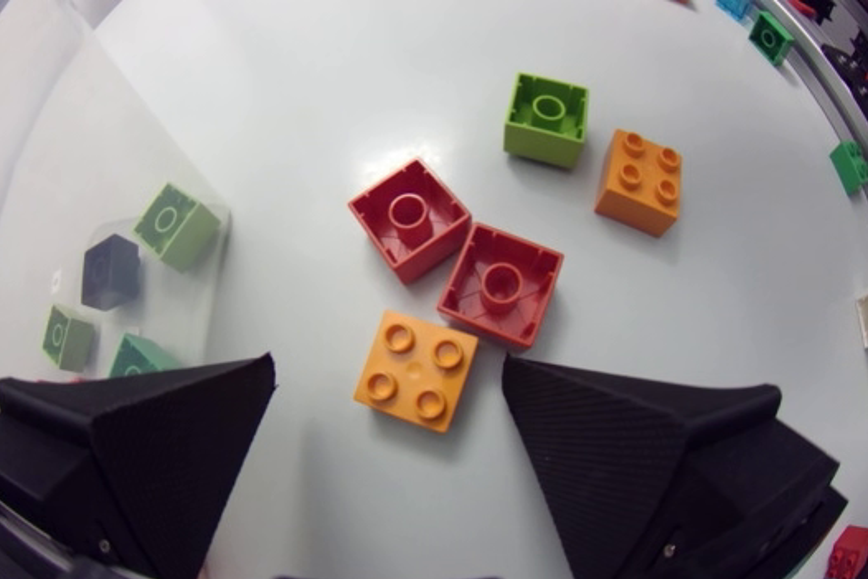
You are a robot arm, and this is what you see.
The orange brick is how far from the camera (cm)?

11.2 centimeters

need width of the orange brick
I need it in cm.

3.1 centimeters

